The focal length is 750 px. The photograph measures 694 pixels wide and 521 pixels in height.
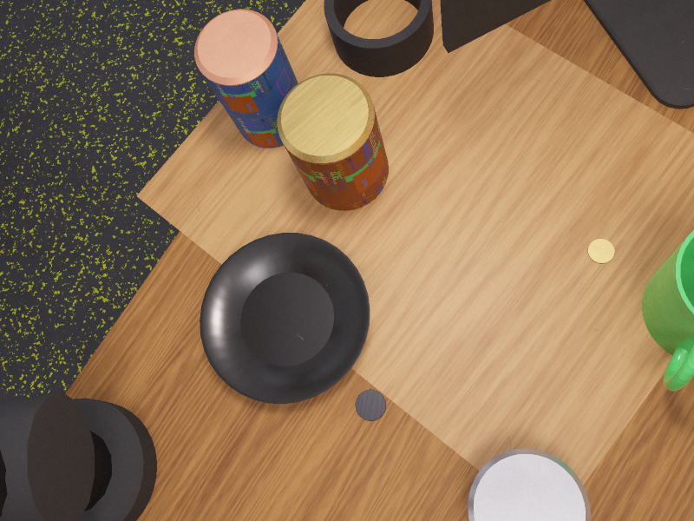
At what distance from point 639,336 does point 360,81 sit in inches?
12.80

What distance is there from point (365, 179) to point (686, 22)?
0.310m

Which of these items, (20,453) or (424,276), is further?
(424,276)

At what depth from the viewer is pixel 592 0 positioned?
2.171 feet

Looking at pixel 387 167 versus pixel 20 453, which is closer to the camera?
pixel 20 453

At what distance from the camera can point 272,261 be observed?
2.100 feet

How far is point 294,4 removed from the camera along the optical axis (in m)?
1.705

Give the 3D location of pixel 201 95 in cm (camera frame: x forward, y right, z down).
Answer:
(167.6, -32.3, -36.5)

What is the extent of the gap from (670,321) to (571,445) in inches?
4.71

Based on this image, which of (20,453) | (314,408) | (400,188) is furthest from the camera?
(400,188)

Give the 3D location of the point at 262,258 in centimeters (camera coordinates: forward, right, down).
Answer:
(64.0, -7.2, -0.2)

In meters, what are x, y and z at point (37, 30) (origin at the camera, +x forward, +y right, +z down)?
(1.797, -0.737, -0.547)

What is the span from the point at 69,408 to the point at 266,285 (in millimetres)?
194

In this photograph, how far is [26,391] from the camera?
154.3 cm

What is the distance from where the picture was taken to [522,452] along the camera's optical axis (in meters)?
0.542

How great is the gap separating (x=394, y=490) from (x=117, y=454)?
217 mm

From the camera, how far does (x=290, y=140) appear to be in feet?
1.828

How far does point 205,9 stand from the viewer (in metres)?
1.740

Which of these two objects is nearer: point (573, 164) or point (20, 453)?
point (20, 453)

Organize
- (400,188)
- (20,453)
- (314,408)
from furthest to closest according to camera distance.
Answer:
(400,188) > (314,408) > (20,453)

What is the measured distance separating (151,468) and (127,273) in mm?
1036

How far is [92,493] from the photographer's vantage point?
0.561 meters

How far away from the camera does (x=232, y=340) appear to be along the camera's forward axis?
627 millimetres
